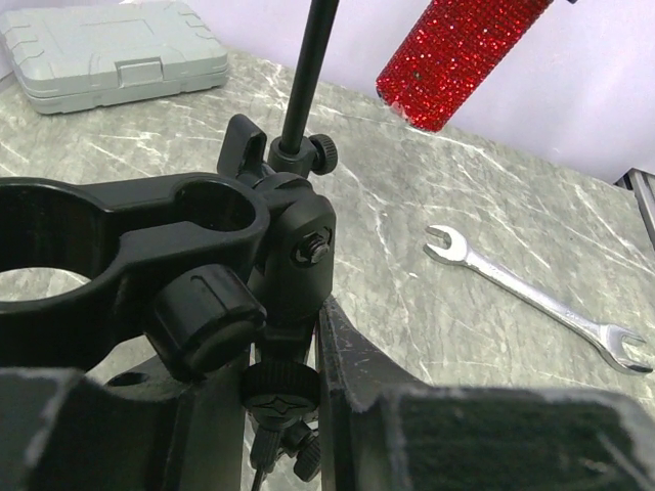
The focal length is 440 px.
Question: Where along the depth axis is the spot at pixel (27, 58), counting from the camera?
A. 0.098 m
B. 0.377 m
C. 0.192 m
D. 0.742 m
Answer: B

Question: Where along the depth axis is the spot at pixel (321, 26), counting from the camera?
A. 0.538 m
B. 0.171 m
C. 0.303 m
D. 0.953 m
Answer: B

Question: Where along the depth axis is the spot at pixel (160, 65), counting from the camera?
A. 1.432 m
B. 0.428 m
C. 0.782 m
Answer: B

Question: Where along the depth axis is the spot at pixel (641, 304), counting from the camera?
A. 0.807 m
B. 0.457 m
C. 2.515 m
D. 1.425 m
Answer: B

